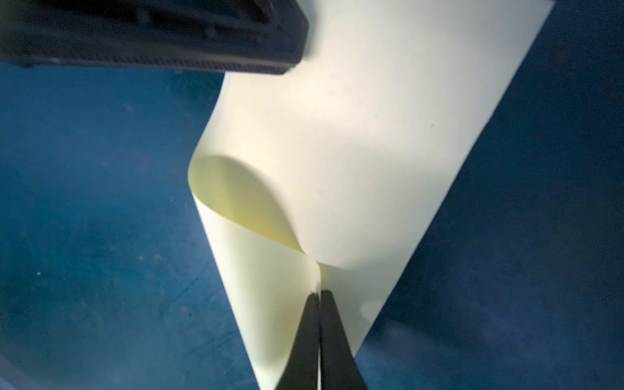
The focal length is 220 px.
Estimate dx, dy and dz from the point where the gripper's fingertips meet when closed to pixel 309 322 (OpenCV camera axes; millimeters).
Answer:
(0, -6, -21)

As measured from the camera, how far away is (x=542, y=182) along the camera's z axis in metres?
0.075

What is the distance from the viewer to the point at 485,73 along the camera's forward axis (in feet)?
0.228

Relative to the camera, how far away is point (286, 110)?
3.34 inches

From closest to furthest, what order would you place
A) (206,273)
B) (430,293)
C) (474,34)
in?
(474,34)
(430,293)
(206,273)

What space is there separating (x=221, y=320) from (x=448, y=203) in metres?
0.126

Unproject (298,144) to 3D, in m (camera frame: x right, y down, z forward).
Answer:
(-0.006, -0.014, 0.085)

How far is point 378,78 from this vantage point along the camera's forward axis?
7.4cm

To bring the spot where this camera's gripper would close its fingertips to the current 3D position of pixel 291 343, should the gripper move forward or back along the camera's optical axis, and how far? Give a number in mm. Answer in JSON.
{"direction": "back", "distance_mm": 18}

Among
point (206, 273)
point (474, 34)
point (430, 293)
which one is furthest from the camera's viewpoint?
point (206, 273)

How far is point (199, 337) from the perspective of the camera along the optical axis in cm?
12.6

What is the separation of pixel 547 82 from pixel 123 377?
0.862 ft

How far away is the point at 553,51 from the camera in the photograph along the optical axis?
68mm

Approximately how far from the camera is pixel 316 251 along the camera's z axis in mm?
92

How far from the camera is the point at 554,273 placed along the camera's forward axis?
0.258 ft

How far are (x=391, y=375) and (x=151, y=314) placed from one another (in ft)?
0.451

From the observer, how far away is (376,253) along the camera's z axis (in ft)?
0.286

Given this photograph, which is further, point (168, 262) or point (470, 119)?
point (168, 262)

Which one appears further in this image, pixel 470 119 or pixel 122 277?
pixel 122 277

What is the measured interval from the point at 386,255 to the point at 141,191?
13.0cm

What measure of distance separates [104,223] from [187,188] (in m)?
0.065

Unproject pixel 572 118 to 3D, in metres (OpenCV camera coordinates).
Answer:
(0.084, -0.019, 0.070)

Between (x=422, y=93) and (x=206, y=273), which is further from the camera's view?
(x=206, y=273)

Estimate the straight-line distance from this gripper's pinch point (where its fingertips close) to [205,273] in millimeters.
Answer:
63

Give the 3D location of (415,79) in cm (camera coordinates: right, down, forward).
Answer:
(3.3, -3.1, 7.2)

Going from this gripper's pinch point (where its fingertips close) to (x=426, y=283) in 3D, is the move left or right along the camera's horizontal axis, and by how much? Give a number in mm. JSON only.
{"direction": "right", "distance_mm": 47}

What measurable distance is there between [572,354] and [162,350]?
0.199 meters
